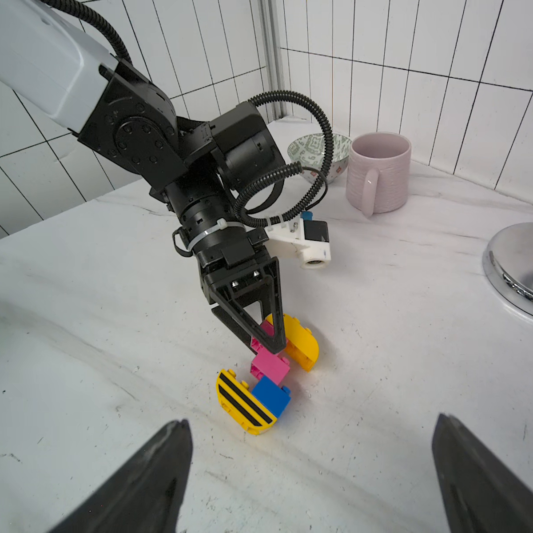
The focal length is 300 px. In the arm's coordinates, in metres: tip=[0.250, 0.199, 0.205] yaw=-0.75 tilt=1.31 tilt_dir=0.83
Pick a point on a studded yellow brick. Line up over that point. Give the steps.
Studded yellow brick: at (300, 343)
Spot straight below the gripper: below the image
Error right in the image ≈ -0.018 m
Error up in the image ≈ 0.142 m
Image right, in the arm's axes = (cos(yaw), sin(yaw)) = (cos(-0.75), sin(-0.75)) = (0.732, -0.682)
Image up, in the arm's axes = (-sin(yaw), cos(yaw)) = (0.682, 0.732)
Move = error right · image right + error up · image up = -0.018 · (0.732, -0.682) + 0.142 · (0.682, 0.732) = (0.084, 0.116) m
Goal = tip + move = (0.250, 0.199) + (0.084, 0.116) = (0.334, 0.315) m
Distance to move = √(0.084² + 0.116²) = 0.143 m
Already lined up (within 0.02 m)? 0.143 ≥ 0.02, so no
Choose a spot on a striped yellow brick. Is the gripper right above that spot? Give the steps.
Striped yellow brick: at (241, 408)
Spot straight below the gripper: below the image
Error right in the image ≈ -0.067 m
Error up in the image ≈ 0.080 m
Image right, in the arm's axes = (cos(yaw), sin(yaw)) = (cos(-0.75), sin(-0.75)) = (0.732, -0.682)
Image up, in the arm's axes = (-sin(yaw), cos(yaw)) = (0.682, 0.732)
Move = error right · image right + error up · image up = -0.067 · (0.732, -0.682) + 0.080 · (0.682, 0.732) = (0.006, 0.104) m
Goal = tip + move = (0.250, 0.199) + (0.006, 0.104) = (0.256, 0.303) m
Distance to move = √(0.006² + 0.104²) = 0.104 m
Lined up (within 0.02 m)? 0.104 ≥ 0.02, so no
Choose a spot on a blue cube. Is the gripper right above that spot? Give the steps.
Blue cube: at (271, 394)
Spot straight below the gripper: below the image
Error right in the image ≈ -0.042 m
Error up in the image ≈ 0.093 m
Image right, in the arm's axes = (cos(yaw), sin(yaw)) = (cos(-0.75), sin(-0.75)) = (0.732, -0.682)
Image up, in the arm's axes = (-sin(yaw), cos(yaw)) = (0.682, 0.732)
Move = error right · image right + error up · image up = -0.042 · (0.732, -0.682) + 0.093 · (0.682, 0.732) = (0.033, 0.097) m
Goal = tip + move = (0.250, 0.199) + (0.033, 0.097) = (0.283, 0.296) m
Distance to move = √(0.033² + 0.097²) = 0.102 m
Lined up (within 0.02 m)? 0.102 ≥ 0.02, so no
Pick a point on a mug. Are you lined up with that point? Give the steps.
Mug: at (379, 173)
Spot straight below the gripper: below the image
Error right in the image ≈ 0.091 m
Error up in the image ≈ 0.365 m
Image right, in the arm's axes = (cos(yaw), sin(yaw)) = (cos(-0.75), sin(-0.75)) = (0.732, -0.682)
Image up, in the arm's axes = (-sin(yaw), cos(yaw)) = (0.682, 0.732)
Move = error right · image right + error up · image up = 0.091 · (0.732, -0.682) + 0.365 · (0.682, 0.732) = (0.316, 0.205) m
Goal = tip + move = (0.250, 0.199) + (0.316, 0.205) = (0.566, 0.404) m
Distance to move = √(0.316² + 0.205²) = 0.377 m
Lined up (within 0.02 m)? 0.377 ≥ 0.02, so no
